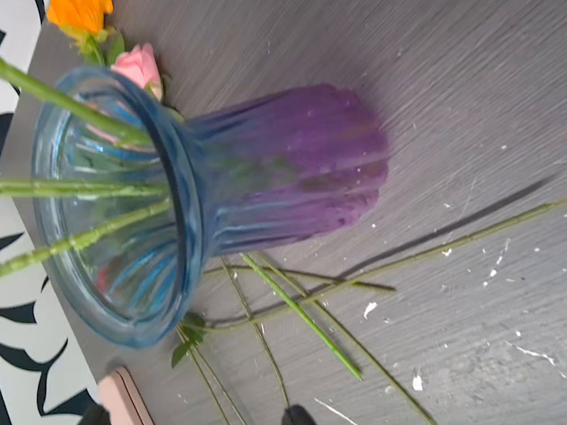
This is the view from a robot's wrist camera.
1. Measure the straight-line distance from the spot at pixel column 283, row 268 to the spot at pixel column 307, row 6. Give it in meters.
0.211 meters
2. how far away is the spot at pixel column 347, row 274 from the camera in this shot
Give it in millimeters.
327 millimeters
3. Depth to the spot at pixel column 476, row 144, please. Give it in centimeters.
26.9 centimeters
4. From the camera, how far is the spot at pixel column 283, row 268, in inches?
14.0 inches
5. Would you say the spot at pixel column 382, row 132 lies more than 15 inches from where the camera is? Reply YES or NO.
NO
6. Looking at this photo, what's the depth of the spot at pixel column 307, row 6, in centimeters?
30.0 centimeters
